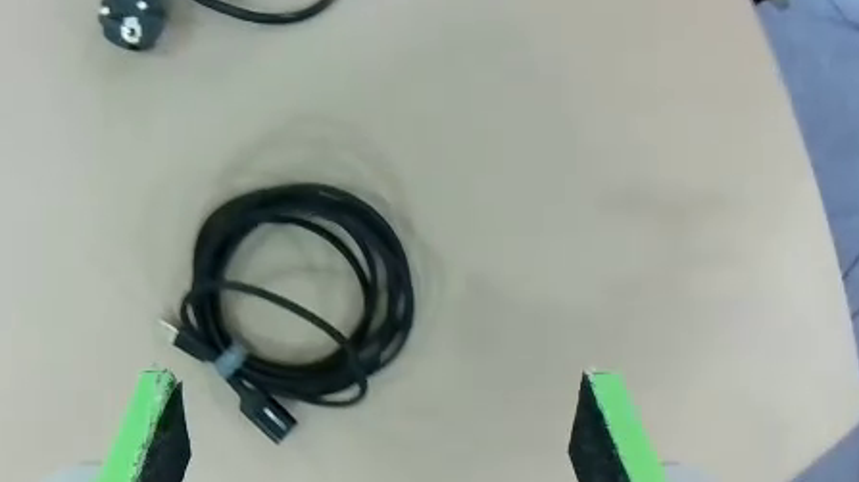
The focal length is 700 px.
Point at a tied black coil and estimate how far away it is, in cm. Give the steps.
Location: (325, 214)
Edge pixels: (192, 274), (412, 309)
Apparent span = √((412 − 192)² + (309 − 274)²) = 223 px
True span ≈ 12.0 cm
Distance = focal length × true span ÷ apparent span = 700 × 12.0 ÷ 223 = 37.7 cm
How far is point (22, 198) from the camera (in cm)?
37.9
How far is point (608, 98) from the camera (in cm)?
40.7
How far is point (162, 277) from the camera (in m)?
0.389
